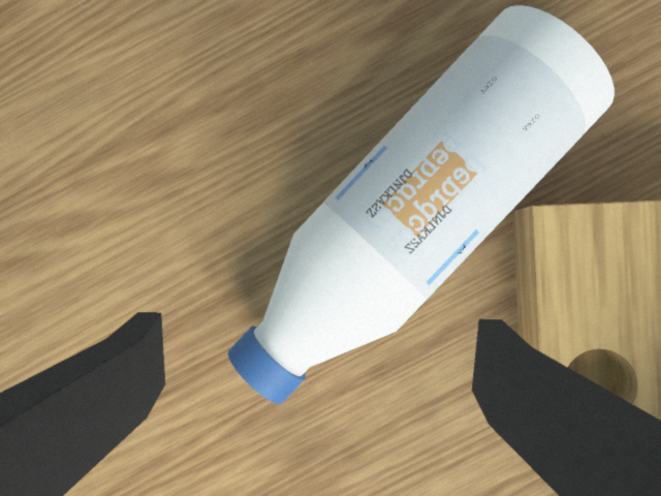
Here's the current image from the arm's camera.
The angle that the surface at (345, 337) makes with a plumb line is 44 deg.
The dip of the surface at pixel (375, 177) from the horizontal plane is 41 deg.
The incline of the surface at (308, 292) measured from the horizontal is 30 deg.
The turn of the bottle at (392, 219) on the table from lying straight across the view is 47 deg.
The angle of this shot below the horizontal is 87 deg.
